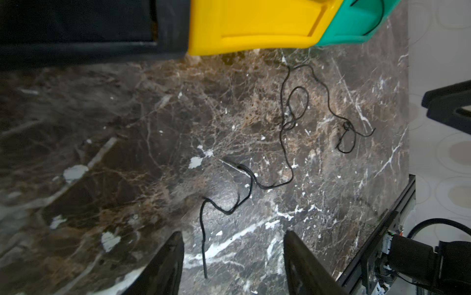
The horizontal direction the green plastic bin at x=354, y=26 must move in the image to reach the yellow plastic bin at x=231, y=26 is left.
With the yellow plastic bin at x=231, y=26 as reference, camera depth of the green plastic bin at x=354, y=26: farther.
